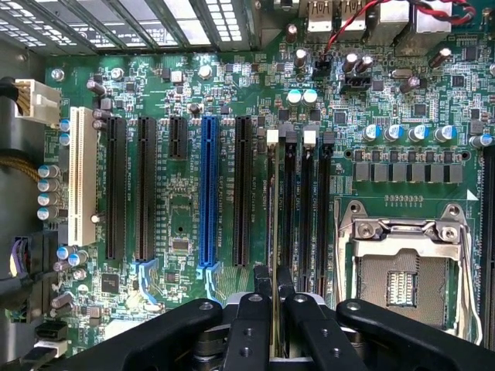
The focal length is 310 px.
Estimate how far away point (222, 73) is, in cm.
19.0
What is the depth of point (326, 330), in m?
0.09
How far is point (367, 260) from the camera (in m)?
0.18
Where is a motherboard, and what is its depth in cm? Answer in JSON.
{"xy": [224, 164], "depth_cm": 18.9}
